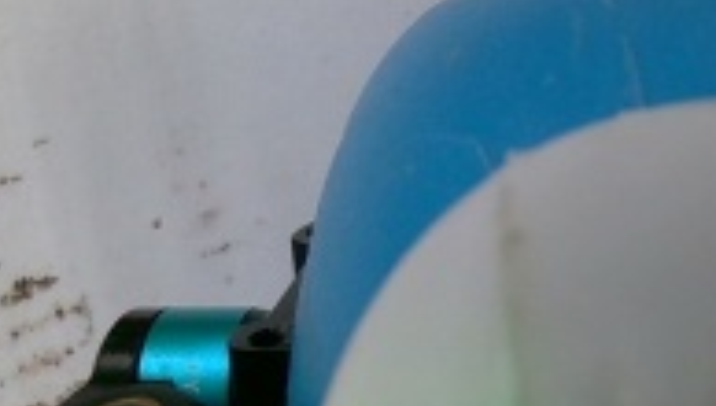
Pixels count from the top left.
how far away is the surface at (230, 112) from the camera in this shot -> 25 centimetres
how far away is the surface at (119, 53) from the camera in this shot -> 26 centimetres
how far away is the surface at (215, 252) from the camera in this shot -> 23 centimetres
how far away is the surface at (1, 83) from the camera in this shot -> 27 centimetres
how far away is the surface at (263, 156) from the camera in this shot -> 24 centimetres
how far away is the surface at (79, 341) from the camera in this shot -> 23 centimetres
